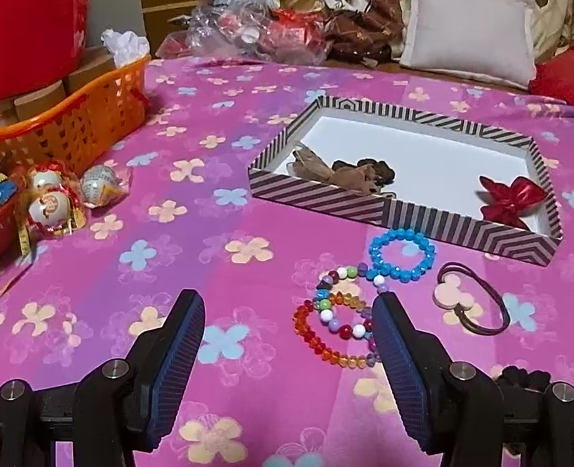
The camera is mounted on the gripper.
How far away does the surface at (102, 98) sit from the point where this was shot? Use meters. Approx. 0.468 m
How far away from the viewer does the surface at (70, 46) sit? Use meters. Approx. 0.409 m
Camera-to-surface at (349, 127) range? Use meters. Approx. 0.517 m
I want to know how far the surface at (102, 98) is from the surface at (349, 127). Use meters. Approx. 0.372 m
